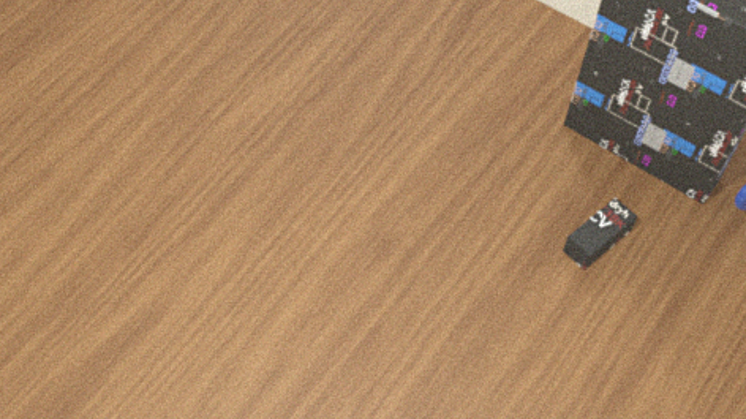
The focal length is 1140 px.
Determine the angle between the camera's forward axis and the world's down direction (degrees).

32

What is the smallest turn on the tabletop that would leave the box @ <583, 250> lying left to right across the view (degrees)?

42

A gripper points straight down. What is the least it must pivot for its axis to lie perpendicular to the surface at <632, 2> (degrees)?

90

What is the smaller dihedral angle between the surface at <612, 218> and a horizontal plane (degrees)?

0

